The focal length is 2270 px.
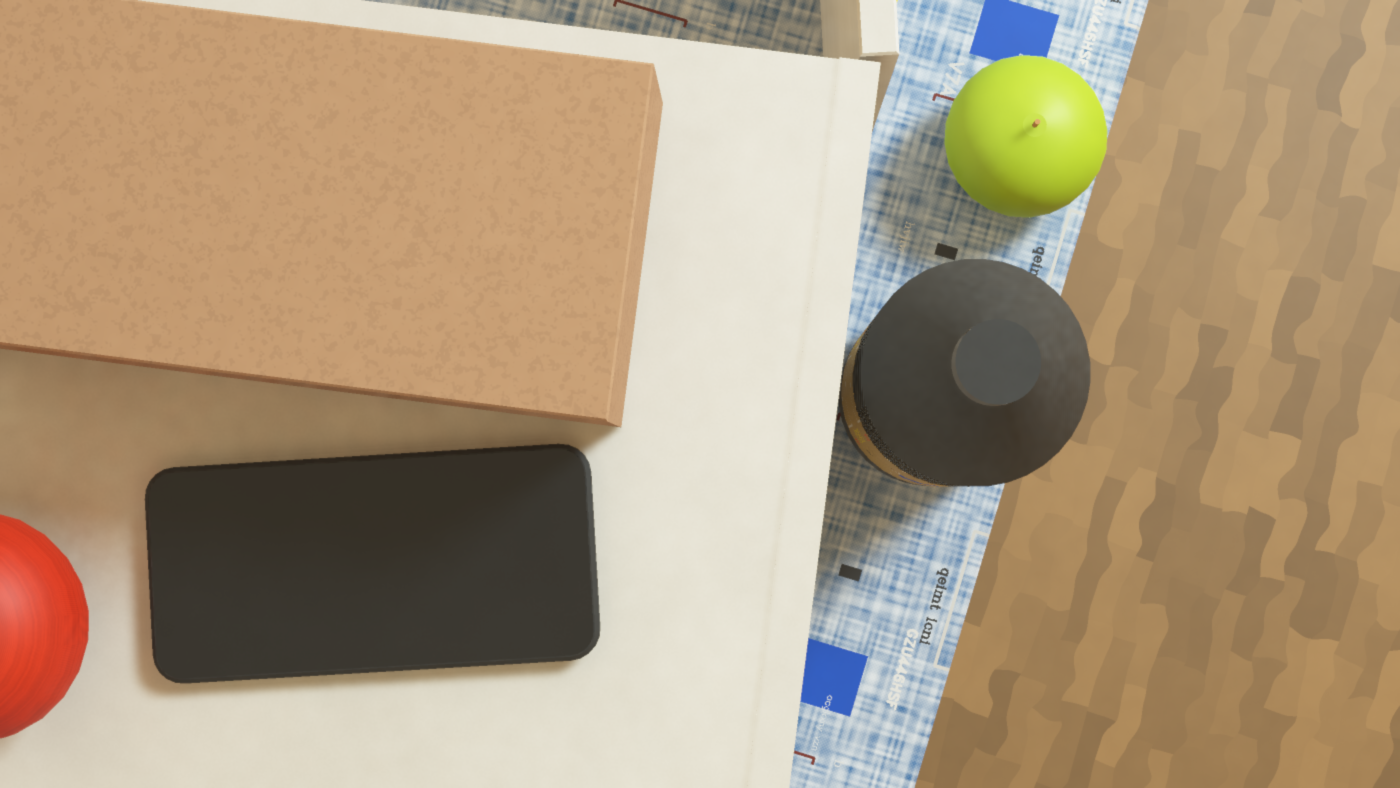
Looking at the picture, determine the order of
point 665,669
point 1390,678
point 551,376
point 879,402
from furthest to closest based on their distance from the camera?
point 1390,678
point 879,402
point 665,669
point 551,376

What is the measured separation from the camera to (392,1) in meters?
1.120

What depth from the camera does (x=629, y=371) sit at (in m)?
0.802

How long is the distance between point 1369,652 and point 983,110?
0.965m

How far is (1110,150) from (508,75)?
1214 millimetres

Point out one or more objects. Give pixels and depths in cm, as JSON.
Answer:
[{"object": "phone", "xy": [372, 563], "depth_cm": 79.3}]

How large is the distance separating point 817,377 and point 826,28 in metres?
0.307

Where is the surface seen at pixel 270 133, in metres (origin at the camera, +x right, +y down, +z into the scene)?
(-0.138, -0.084, 0.729)

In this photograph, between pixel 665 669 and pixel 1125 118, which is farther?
pixel 1125 118

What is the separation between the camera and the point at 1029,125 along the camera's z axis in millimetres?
1040

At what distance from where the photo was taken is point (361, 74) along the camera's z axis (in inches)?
28.72

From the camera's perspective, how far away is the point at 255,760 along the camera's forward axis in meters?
0.800

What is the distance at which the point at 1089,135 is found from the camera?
3.438 ft

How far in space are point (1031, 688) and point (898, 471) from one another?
3.011ft

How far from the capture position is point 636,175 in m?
0.726

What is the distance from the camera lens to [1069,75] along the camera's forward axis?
3.457 ft

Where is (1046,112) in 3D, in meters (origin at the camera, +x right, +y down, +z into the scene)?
(0.159, -0.129, 1.041)

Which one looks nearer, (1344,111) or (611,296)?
(611,296)
